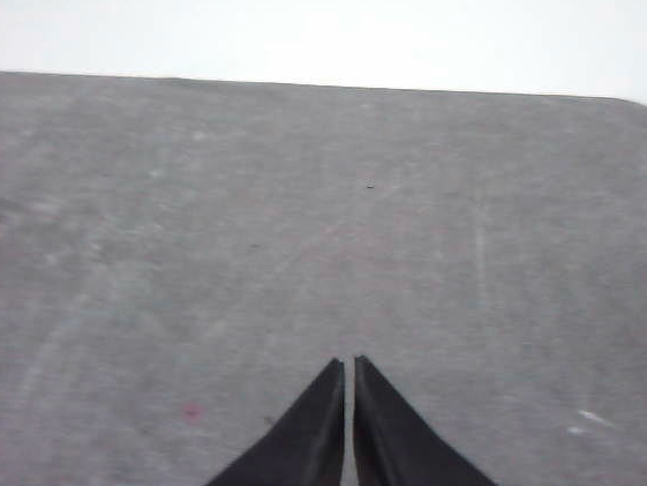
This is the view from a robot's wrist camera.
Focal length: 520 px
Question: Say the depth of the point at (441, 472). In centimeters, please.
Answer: The depth is 7.5cm.

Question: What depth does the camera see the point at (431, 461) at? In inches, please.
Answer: It's roughly 3.1in from the lens.

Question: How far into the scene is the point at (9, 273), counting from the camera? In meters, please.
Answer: Maybe 0.341m.

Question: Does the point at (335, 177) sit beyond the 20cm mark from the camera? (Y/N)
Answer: Y.

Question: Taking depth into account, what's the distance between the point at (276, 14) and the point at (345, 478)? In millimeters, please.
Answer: ~569mm

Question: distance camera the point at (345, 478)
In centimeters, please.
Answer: Around 22.6cm.

